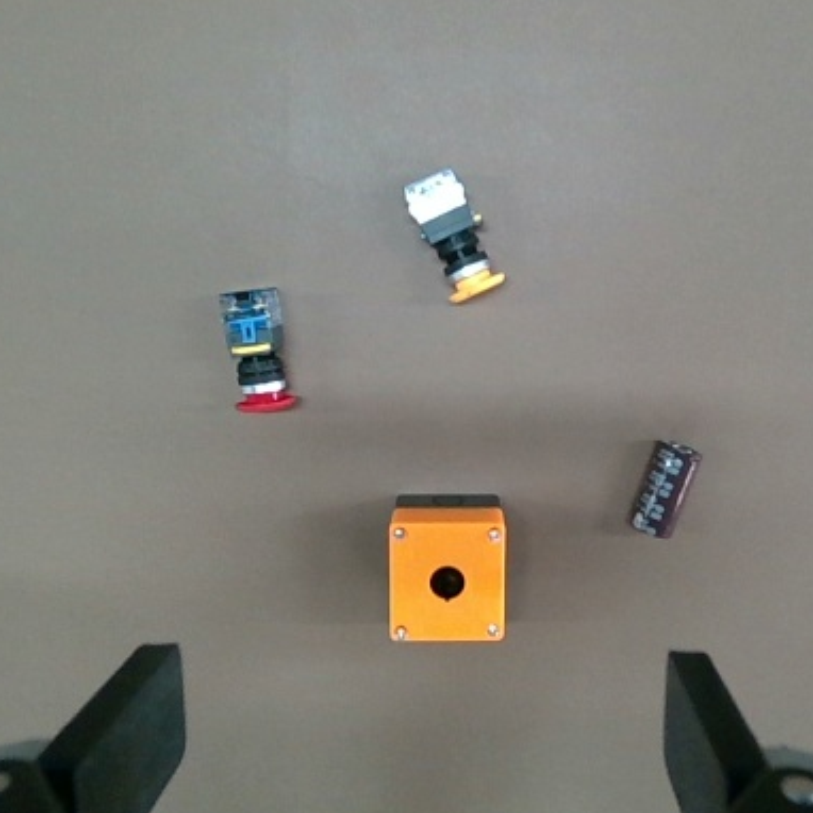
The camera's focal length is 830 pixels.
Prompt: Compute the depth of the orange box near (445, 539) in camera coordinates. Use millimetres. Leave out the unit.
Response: 510

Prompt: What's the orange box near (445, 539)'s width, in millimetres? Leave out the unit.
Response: 70

